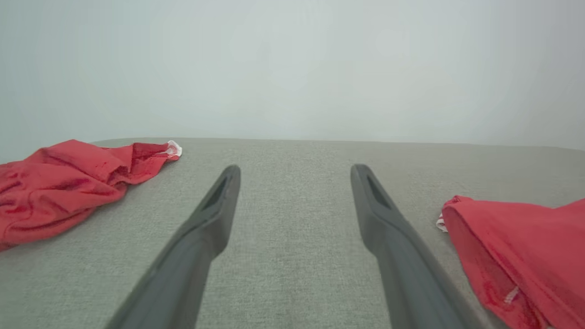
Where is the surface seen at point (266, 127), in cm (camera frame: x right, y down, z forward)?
(-6.1, -8.8, 63.3)

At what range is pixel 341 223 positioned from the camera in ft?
0.92

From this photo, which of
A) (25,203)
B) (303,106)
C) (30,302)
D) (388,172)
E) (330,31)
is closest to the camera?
(30,302)

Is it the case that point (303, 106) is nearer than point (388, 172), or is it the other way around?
point (388, 172)

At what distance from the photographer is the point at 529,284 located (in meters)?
0.20

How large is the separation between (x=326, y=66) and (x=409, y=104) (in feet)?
0.72

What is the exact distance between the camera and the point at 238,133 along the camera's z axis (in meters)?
0.63

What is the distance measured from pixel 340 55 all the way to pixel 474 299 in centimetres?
49.8

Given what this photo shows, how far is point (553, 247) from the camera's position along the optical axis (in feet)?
0.68

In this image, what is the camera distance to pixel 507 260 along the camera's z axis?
0.21 meters

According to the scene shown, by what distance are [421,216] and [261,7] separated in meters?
0.47

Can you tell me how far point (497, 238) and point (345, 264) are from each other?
5.27 inches

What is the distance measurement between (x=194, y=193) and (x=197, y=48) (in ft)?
1.21

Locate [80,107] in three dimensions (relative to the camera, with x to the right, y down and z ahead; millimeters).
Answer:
(-469, -127, 580)

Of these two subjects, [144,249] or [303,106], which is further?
[303,106]

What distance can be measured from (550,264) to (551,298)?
25 millimetres

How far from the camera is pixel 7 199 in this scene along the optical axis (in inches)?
9.12

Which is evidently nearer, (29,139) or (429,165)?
(429,165)

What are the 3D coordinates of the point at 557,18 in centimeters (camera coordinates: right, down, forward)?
(59.2, -32.6, 56.8)

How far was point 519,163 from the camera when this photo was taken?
0.44 meters

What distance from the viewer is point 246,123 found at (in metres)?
0.62

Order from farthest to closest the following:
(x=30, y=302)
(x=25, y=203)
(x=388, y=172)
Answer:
(x=388, y=172)
(x=25, y=203)
(x=30, y=302)

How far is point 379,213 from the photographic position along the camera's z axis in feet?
0.28
